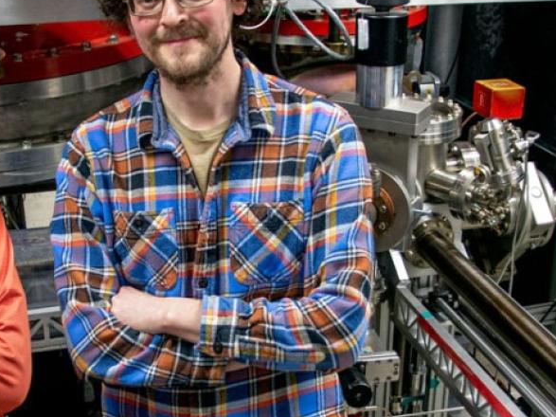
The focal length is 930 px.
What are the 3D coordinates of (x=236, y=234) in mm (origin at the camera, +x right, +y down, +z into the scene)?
(-63, 40, 1397)

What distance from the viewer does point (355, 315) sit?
53.6 inches

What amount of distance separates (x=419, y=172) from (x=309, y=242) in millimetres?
520

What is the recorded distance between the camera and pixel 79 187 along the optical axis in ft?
4.65

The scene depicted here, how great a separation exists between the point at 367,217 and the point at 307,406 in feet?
1.04

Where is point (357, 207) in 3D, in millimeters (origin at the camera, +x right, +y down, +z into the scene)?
(118, -1, 1401)

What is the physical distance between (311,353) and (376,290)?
58cm

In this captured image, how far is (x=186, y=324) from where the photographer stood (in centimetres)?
133

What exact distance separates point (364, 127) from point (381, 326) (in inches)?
16.4

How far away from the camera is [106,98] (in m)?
2.19

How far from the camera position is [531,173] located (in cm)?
197

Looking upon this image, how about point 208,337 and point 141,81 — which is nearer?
point 208,337

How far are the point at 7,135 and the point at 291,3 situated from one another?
0.70m

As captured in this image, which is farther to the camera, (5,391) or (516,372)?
(516,372)

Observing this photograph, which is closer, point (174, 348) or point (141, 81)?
point (174, 348)

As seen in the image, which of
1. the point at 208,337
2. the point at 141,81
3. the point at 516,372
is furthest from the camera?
the point at 141,81

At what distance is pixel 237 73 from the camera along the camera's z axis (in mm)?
1456

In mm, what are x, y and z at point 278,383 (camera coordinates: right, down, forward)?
(0, 277, 1464)

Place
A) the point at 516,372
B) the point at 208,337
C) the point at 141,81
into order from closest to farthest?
the point at 208,337, the point at 516,372, the point at 141,81

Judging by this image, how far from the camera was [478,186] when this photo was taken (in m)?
1.84

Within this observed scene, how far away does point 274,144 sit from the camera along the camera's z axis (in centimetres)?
141

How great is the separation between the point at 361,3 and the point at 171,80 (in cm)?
54

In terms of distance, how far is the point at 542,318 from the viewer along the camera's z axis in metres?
2.67
